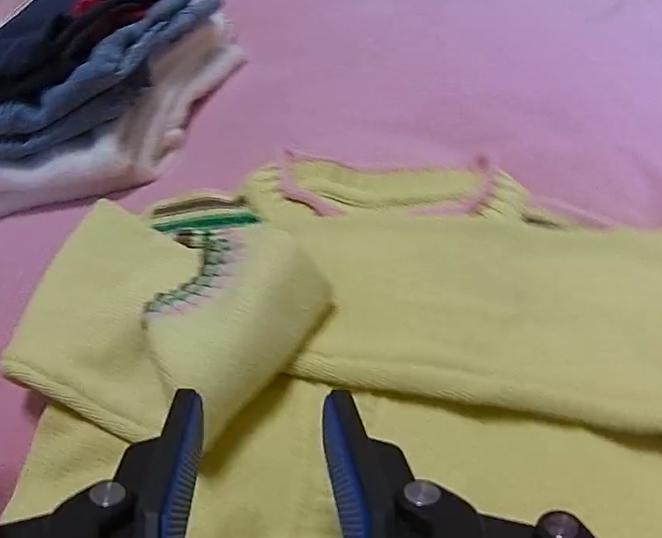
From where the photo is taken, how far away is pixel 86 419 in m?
0.19

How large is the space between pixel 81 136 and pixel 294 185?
0.18 meters

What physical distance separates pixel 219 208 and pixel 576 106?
26.2 cm

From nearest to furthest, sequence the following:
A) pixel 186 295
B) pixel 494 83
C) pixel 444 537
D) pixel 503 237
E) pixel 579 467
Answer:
pixel 444 537 < pixel 579 467 < pixel 186 295 < pixel 503 237 < pixel 494 83

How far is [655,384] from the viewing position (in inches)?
6.39

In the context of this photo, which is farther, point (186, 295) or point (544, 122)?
point (544, 122)

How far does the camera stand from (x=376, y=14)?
1.552 ft

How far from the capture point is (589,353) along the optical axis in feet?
0.59

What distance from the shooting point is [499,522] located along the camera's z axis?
2.98 inches

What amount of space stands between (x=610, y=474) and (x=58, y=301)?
0.26 meters

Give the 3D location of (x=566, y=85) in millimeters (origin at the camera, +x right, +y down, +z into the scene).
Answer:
(188, -141, 323)

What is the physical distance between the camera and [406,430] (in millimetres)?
178

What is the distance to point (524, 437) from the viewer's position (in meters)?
0.17

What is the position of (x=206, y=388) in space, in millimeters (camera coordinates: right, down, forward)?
(-45, 44, 166)

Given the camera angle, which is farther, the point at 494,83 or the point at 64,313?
the point at 494,83

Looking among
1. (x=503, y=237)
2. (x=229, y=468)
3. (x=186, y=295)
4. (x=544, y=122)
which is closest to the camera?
(x=229, y=468)

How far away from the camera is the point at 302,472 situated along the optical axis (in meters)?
0.17

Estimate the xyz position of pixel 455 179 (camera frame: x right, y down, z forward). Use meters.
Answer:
(0.072, -0.051, 0.265)

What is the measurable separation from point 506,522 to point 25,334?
0.729ft

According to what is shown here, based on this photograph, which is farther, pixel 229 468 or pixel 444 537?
pixel 229 468

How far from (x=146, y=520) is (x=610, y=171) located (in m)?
0.30

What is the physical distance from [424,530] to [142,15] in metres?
0.42

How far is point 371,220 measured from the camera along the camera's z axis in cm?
24.7
